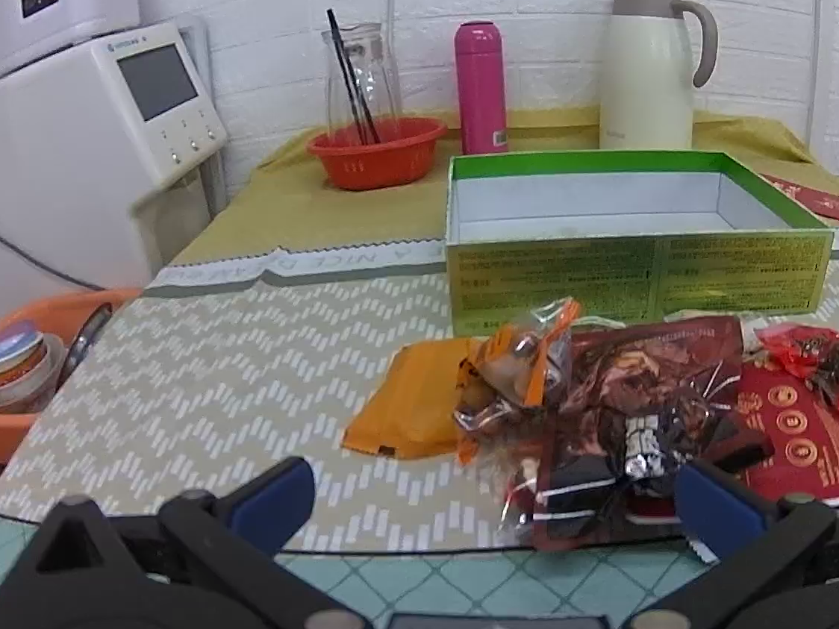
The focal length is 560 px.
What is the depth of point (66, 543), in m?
0.066
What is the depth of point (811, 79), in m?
0.766
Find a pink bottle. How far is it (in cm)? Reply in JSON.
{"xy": [476, 42], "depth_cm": 66.6}
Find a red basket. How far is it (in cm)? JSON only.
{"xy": [401, 157], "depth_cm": 66.0}
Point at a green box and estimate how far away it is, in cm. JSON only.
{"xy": [522, 221], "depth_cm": 55.6}
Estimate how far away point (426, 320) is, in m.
0.407
